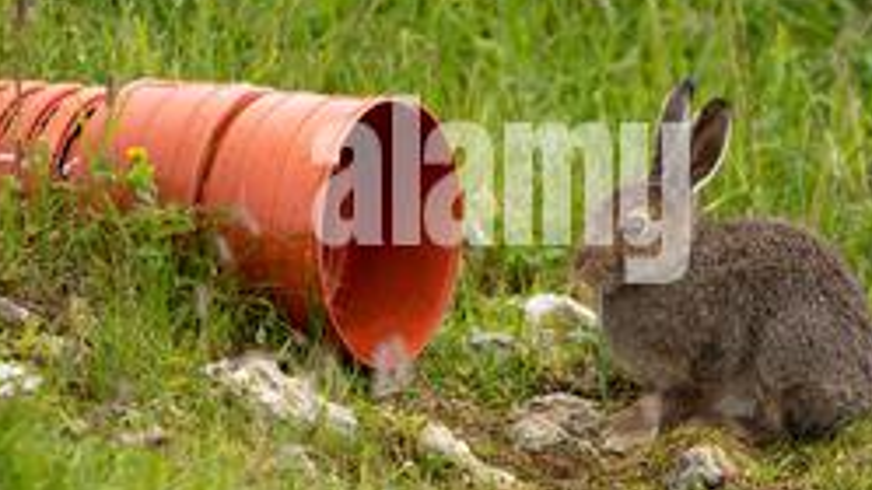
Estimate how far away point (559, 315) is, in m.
6.338
